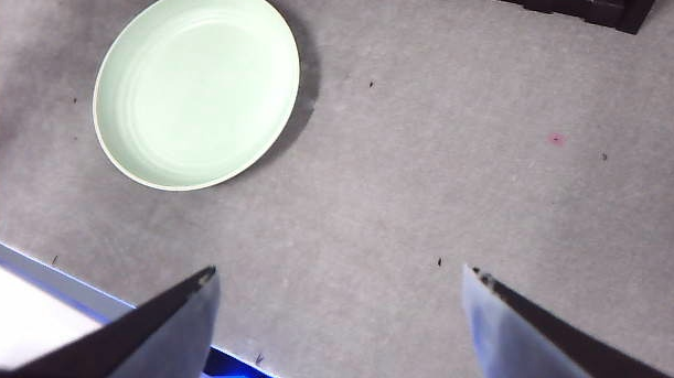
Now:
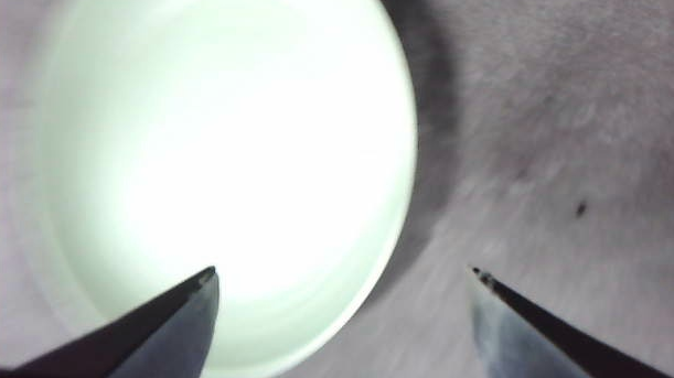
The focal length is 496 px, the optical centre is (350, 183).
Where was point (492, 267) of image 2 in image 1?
[340, 115]
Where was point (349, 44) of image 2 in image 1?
[266, 37]
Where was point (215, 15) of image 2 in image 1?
[198, 37]
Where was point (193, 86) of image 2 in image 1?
[187, 69]
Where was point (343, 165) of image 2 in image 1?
[268, 88]
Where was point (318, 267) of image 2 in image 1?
[259, 136]
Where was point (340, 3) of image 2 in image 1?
[260, 22]
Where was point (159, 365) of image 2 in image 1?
on the gripper
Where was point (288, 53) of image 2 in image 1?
[237, 47]
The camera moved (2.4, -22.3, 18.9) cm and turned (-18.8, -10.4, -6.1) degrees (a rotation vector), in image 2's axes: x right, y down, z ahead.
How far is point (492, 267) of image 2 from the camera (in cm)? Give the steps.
In image 1: (340, 115)
Lens distortion: small
Corrected for the turn = (340, 115) rotated by (18.8, 10.4, 6.1) degrees = (453, -64)
Disparity in y = -64 - 267 = -331 px
Pixels from centre = -64 - 183 = -247 px
Depth = (focal length × move down - pixels from centre × move ahead) / disparity = (496 × (-22.3) - (-247) × 18.9) / (-331) = (-11060.8 - (-4668.3)) / (-331) = -6392.5 / (-331) = 19.3 cm
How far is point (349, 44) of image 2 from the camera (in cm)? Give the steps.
In image 1: (266, 37)
Lens distortion: small
Corrected for the turn = (266, 37) rotated by (18.8, 10.4, 6.1) degrees = (379, -169)
Disparity in y = -169 - 44 = -213 px
Pixels from centre = -169 - 183 = -352 px
Depth = (focal length × move down - pixels from centre × move ahead) / disparity = (496 × (-22.3) - (-352) × 18.9) / (-213) = (-11060.8 - (-6652.8)) / (-213) = -4408 / (-213) = 20.7 cm
